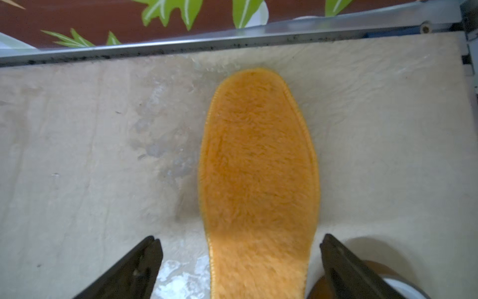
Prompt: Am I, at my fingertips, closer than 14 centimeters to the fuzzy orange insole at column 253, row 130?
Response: yes

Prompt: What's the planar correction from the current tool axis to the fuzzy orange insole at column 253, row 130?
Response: right by 0.9 centimeters, up by 5.1 centimeters

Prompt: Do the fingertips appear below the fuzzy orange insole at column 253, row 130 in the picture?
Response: yes

